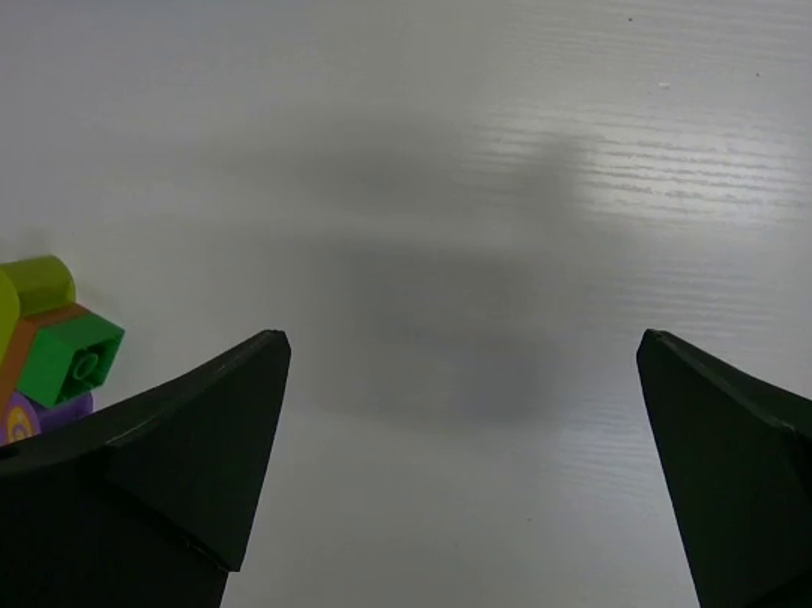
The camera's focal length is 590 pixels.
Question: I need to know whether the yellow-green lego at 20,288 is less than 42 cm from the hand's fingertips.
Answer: Yes

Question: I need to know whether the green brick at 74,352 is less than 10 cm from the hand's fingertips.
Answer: No

